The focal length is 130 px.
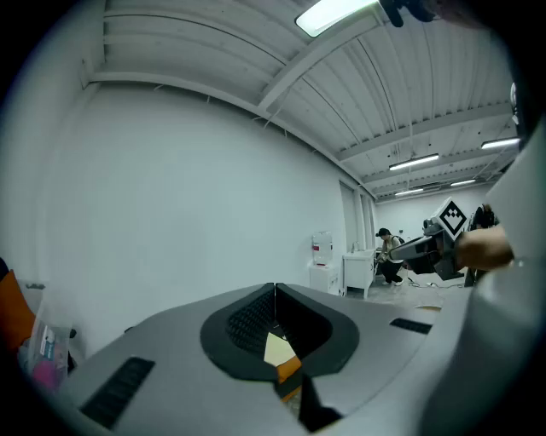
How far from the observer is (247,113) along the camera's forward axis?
4.690ft

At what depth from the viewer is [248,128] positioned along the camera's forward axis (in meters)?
1.404

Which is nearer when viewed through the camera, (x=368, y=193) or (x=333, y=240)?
(x=333, y=240)

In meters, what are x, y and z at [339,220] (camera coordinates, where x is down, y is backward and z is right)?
(0.037, -2.498, 1.358)

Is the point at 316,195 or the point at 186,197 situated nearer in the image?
the point at 186,197

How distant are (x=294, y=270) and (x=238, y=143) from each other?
63.93 inches

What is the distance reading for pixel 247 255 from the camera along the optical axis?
46.18 inches

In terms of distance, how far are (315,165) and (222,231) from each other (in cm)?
202.4

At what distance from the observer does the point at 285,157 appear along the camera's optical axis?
1.733 meters

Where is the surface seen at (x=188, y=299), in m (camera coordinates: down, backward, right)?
(0.615, -0.787, -0.651)

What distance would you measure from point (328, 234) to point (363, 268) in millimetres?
1305

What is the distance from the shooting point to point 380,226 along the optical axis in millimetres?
4792

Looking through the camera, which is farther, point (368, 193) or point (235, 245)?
point (368, 193)

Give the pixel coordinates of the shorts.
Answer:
[277,348]

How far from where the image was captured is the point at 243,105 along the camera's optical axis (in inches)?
46.87

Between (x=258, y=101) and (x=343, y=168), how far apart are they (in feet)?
8.301

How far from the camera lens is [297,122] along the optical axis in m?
1.721

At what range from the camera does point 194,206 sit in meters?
0.944
